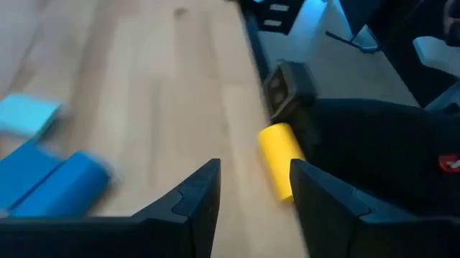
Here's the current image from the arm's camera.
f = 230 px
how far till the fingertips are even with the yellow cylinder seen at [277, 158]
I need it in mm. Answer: Still 74 millimetres.
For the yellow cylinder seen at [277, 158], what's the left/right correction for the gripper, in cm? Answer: 2.6 centimetres right, roughly.
